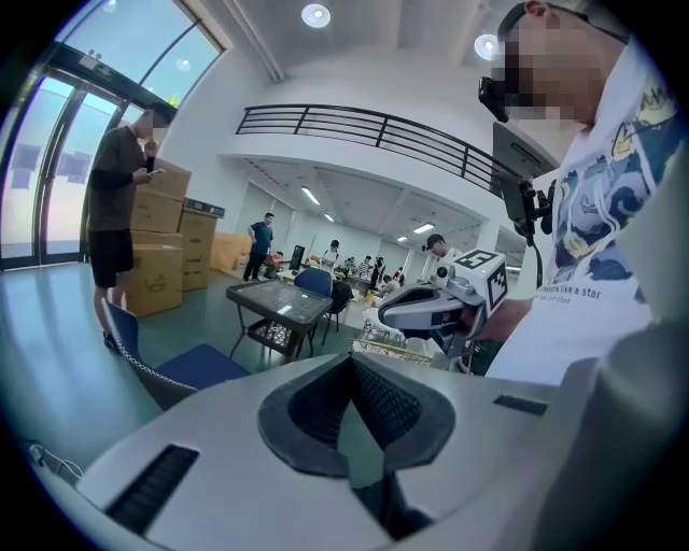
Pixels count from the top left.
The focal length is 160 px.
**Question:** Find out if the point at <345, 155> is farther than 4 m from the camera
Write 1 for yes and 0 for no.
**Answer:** 0

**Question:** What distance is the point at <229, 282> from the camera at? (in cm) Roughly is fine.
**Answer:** 291 cm

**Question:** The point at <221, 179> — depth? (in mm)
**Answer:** 2881 mm

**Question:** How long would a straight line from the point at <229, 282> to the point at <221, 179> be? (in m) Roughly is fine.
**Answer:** 2.42 m

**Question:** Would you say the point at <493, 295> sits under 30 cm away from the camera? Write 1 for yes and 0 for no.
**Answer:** 1

